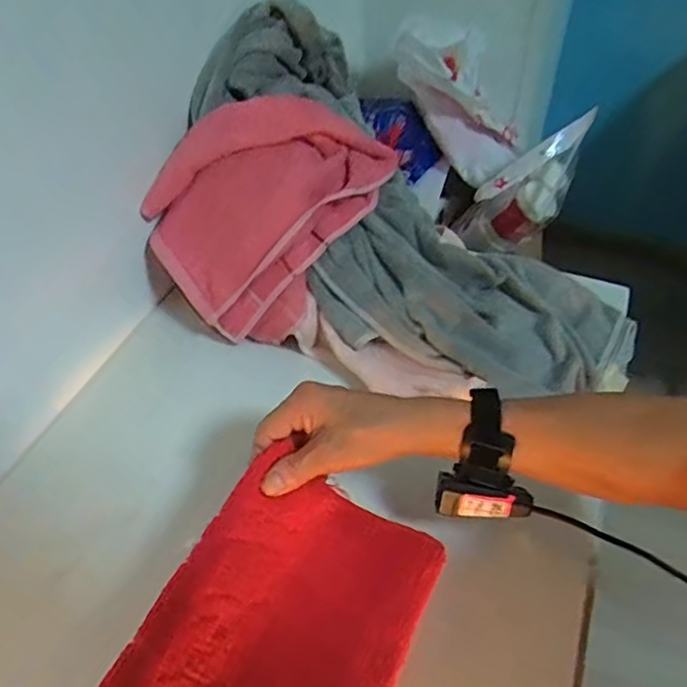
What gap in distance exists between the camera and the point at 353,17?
100.4 cm

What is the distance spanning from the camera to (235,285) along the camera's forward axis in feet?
2.118

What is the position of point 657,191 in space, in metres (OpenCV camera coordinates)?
(0.518, -0.251, 1.025)

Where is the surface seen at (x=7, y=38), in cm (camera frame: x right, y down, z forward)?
(-40.2, -36.5, 74.5)

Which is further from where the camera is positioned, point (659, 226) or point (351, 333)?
point (659, 226)

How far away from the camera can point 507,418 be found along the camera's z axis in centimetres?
43.6

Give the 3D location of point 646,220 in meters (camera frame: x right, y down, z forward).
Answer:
(0.540, -0.220, 1.108)

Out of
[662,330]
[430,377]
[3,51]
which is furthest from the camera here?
[662,330]

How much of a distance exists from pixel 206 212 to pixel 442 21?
0.531 meters

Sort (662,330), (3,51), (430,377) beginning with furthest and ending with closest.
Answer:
1. (662,330)
2. (3,51)
3. (430,377)

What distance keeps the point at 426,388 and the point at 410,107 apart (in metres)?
0.504

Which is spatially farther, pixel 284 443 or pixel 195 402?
pixel 195 402

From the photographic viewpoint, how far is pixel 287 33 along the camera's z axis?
2.199ft

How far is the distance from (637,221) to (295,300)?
77.6cm

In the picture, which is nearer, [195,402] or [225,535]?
[225,535]

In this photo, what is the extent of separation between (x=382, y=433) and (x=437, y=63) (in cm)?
60.3

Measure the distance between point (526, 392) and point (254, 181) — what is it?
33.8 cm

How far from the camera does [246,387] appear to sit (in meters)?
0.642

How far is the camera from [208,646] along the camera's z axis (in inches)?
16.09

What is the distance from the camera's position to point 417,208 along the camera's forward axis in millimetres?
681

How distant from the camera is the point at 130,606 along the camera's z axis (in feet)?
1.611

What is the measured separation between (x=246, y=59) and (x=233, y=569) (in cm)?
49.8

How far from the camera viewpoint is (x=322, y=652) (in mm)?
416
